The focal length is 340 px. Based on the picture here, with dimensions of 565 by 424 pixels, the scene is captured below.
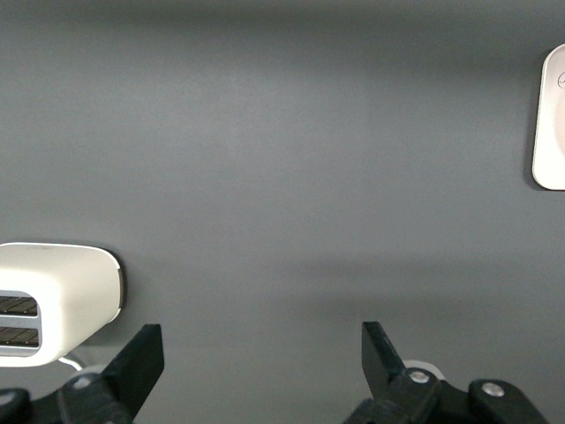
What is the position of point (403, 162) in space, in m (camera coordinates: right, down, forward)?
(0.190, -0.087, 0.551)

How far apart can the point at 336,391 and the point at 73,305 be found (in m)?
0.446

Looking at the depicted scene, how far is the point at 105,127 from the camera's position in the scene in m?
0.559

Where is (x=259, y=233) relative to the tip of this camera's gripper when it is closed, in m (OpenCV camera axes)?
(-0.032, -0.032, 0.408)

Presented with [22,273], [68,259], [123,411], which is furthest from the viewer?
[68,259]

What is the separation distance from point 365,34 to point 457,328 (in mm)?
506

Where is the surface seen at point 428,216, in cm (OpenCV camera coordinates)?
(23.5, 0.2, 56.0)

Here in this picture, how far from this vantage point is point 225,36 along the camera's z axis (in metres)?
0.537

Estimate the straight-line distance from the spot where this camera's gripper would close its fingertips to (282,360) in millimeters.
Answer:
474

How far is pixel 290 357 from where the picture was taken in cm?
59.6

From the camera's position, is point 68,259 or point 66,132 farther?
point 66,132

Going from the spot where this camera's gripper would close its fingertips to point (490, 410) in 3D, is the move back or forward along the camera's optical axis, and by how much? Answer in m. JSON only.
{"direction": "back", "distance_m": 0.075}

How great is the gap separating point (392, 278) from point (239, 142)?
33.9 centimetres

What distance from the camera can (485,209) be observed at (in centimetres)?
55.6

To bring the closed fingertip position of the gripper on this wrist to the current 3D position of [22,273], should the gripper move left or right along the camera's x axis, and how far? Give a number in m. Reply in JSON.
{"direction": "left", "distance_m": 0.328}

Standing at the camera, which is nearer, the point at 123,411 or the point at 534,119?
the point at 123,411

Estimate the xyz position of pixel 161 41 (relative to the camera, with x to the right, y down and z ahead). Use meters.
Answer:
(-0.198, -0.278, 0.541)

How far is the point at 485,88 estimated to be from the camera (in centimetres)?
53.3

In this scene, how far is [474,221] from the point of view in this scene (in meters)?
0.559

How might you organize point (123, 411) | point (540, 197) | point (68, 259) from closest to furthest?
point (123, 411)
point (68, 259)
point (540, 197)

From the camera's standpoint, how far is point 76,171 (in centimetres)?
56.9

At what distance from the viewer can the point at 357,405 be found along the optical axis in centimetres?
60.3

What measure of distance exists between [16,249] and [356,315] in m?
0.560

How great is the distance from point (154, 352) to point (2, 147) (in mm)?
621

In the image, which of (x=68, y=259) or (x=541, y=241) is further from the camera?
(x=541, y=241)

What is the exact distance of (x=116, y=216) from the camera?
1.892ft

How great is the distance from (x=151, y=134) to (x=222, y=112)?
12.2 cm
